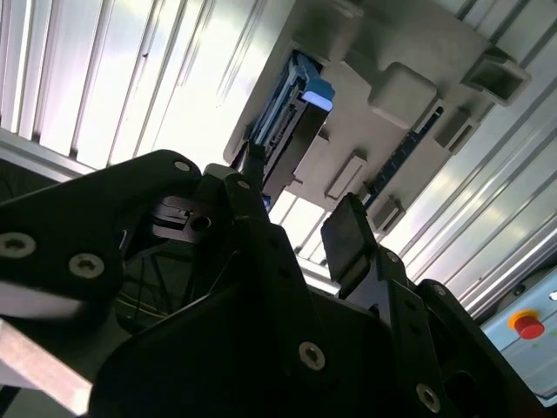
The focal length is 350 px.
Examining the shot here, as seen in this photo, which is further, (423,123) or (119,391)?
(423,123)

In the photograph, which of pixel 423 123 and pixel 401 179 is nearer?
pixel 423 123

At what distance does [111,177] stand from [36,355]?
44mm

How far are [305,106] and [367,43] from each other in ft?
0.53

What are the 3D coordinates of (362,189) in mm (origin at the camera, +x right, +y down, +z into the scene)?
(92, -19, 371)

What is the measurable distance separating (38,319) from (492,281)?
1.713ft

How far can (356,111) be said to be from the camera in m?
0.33

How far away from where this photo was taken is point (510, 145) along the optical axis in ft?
1.18

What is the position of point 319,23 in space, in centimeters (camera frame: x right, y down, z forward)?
(3.7, -16.0, 29.8)

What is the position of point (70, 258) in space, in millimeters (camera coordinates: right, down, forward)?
(-38, 9, 62)

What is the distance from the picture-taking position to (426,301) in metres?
0.11

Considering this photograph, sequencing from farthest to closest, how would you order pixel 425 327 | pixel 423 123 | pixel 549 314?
pixel 549 314, pixel 423 123, pixel 425 327

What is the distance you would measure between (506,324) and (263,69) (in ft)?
1.42

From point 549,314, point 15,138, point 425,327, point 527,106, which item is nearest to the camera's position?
point 425,327

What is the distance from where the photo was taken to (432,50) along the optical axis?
0.31 metres

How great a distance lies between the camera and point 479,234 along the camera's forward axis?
0.42m

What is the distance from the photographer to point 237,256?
90 mm

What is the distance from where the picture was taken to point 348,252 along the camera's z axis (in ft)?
0.42

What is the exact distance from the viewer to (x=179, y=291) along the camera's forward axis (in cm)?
143.3

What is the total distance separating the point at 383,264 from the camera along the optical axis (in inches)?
4.39

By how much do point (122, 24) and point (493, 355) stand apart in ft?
1.18

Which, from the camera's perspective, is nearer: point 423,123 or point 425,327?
point 425,327

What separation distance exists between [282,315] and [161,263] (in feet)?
4.55
